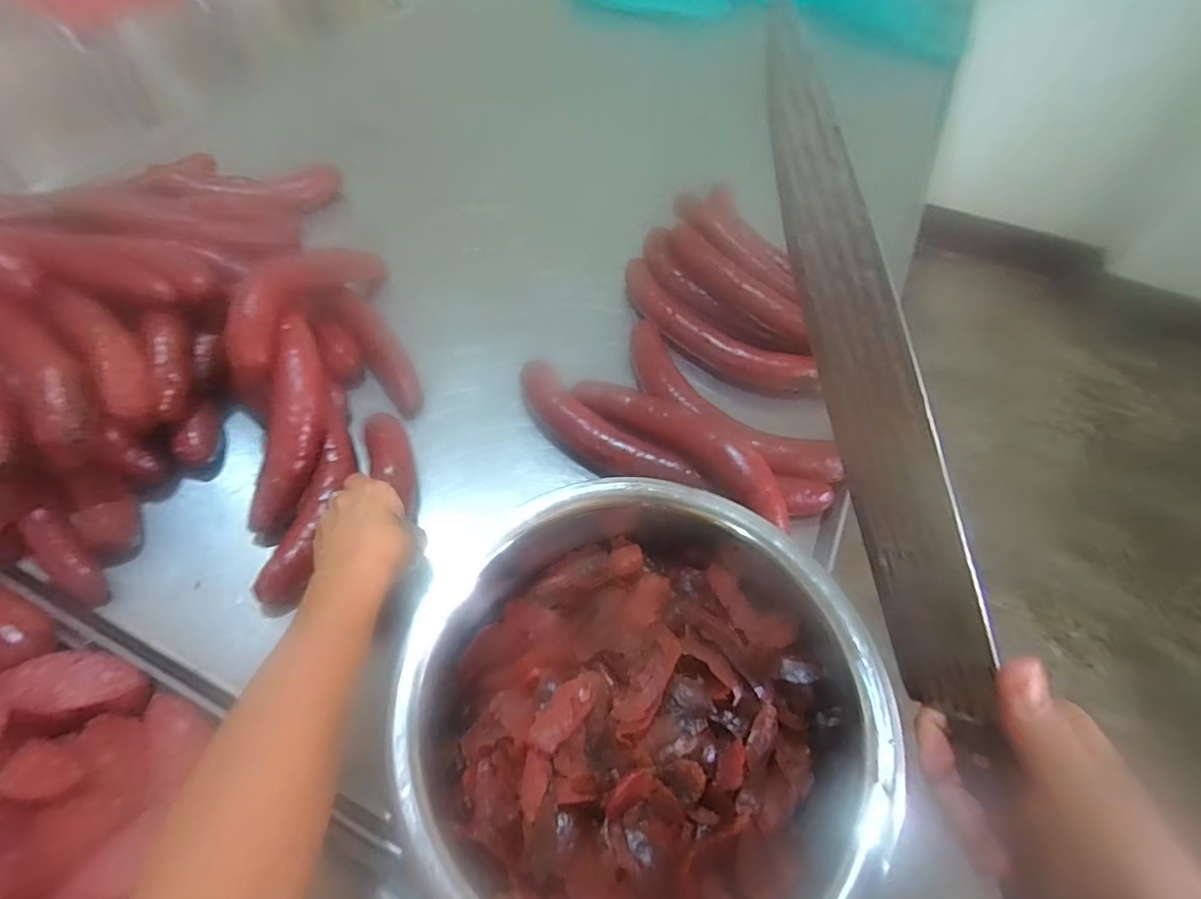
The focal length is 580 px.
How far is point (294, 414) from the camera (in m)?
0.49
